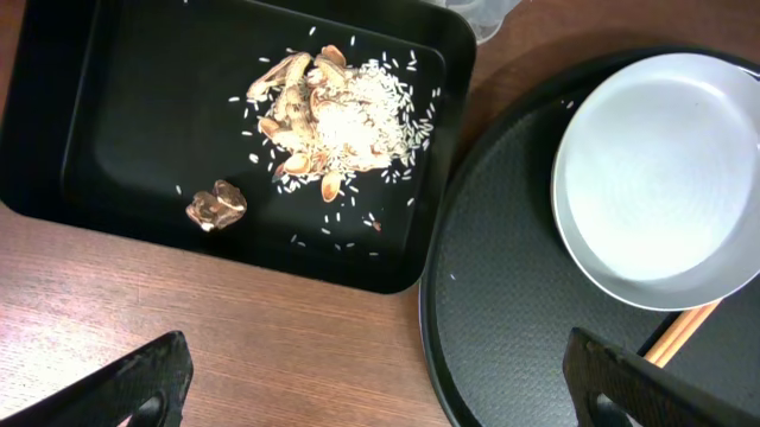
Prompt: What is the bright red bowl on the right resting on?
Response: The bowl on the right is white, not red, and it rests on a round black tray or mat.

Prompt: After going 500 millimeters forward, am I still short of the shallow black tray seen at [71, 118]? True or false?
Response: false

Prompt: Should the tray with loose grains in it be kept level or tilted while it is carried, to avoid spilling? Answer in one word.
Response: Level

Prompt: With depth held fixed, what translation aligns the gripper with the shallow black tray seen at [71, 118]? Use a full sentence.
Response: The in-plane displacement between the gripper axis and the shallow black tray seen at [71, 118] amounts to 212 millimeters left and 17 millimeters up.

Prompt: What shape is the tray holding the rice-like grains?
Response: It is a rectangle with rounded corners.

